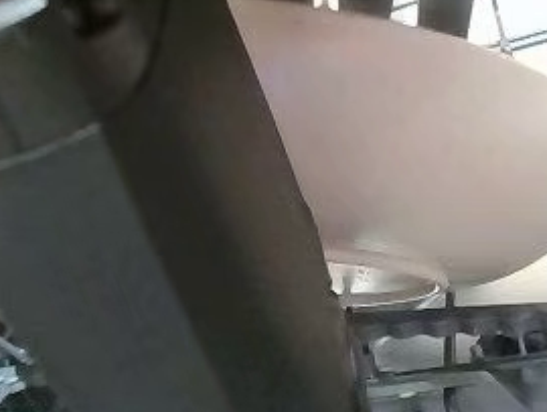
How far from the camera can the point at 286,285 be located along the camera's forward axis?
74mm

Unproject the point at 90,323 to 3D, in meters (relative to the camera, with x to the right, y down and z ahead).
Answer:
(-0.019, 0.012, 0.065)

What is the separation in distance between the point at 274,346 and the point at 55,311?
0.025 m

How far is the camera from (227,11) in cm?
6.4

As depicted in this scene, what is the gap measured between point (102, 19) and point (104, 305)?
0.095 ft

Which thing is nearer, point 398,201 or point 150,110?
point 150,110

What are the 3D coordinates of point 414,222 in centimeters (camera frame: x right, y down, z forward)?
(2.7, 0.3, 11.5)

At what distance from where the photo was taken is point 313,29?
0.096m

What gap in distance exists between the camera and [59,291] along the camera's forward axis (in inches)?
2.45

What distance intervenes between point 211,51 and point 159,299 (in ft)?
0.083

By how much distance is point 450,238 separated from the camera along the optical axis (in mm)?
116

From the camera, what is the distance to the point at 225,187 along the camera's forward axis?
0.062 m

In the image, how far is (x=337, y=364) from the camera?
86mm

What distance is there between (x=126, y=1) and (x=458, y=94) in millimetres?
69

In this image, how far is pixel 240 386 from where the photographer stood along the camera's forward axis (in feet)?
0.240

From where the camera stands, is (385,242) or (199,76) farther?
(385,242)

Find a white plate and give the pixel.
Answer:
(469, 141)
